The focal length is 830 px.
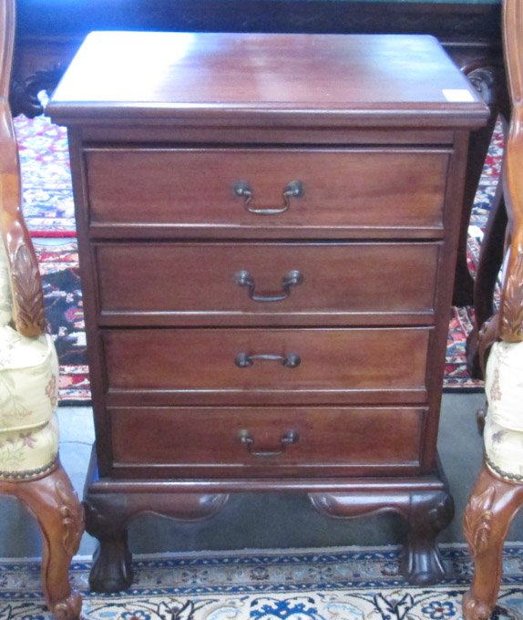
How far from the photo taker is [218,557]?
133 centimetres

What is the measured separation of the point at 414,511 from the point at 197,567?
1.16 feet

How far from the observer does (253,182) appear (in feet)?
3.36

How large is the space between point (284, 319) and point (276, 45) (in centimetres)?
40

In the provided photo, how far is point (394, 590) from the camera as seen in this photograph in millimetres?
1274

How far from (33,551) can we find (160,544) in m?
0.20

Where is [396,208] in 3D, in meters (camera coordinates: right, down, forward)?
(0.17, -0.13, 1.04)

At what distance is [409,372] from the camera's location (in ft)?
3.79

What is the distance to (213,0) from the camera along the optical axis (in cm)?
129

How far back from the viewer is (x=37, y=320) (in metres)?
1.01

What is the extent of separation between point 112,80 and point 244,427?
1.65 ft

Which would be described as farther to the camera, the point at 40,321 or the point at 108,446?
the point at 108,446

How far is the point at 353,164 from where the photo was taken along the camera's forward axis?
1.02 m

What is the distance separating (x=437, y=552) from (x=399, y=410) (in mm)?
277

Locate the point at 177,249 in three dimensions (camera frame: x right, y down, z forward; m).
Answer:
(-0.11, -0.08, 1.07)

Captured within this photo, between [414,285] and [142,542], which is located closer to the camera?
[414,285]

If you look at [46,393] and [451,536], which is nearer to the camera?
[46,393]

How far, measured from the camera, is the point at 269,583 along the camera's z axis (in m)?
1.28

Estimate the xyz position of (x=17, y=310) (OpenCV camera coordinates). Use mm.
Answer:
(-292, 1, 1000)

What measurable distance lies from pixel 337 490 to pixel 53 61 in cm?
81

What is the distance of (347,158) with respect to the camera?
101 centimetres
